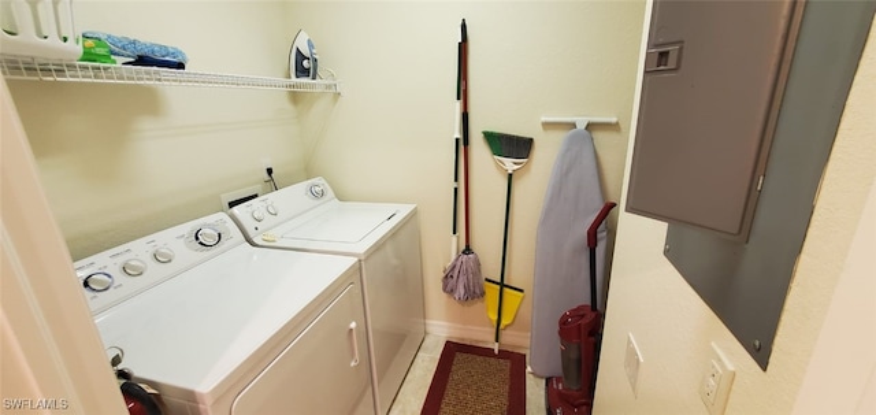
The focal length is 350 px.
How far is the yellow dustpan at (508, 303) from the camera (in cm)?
209.4
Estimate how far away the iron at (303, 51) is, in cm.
185.3
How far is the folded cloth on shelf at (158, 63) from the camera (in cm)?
112.1
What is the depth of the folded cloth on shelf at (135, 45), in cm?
110.6
